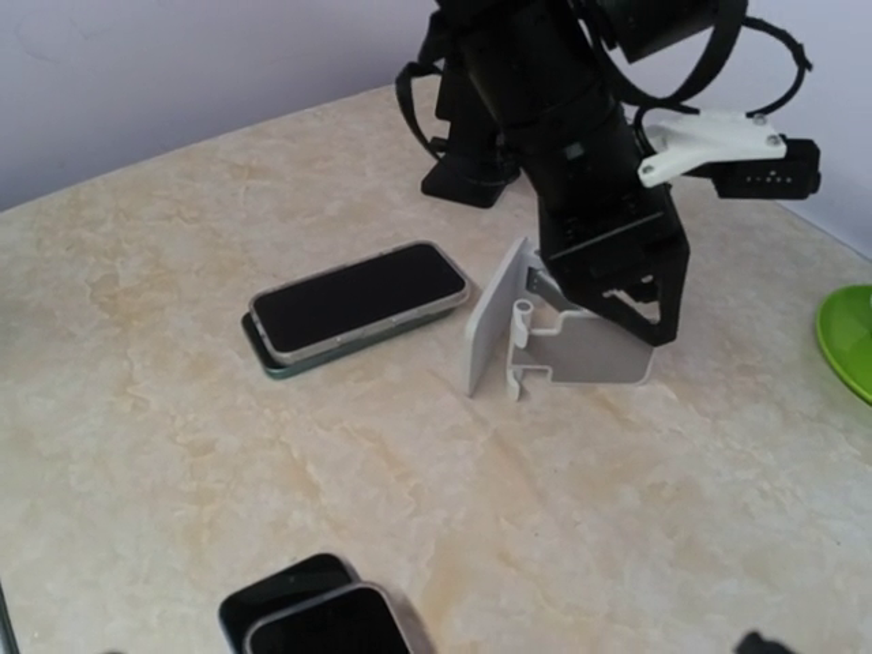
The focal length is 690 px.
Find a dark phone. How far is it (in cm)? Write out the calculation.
Position in the image: (337, 303)
Edge pixels: (262, 333), (455, 267)
Size in the image = √((455 - 262)² + (333 - 267)²) = 204 px
Actual size ≈ 14.8 cm
Depth = focal length · actual size / size in the image = 690 · 14.8 / 204 = 50.1 cm
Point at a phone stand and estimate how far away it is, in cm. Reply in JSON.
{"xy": [586, 348], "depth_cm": 43.4}
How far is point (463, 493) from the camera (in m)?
0.397
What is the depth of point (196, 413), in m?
0.438
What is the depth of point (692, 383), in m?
0.461
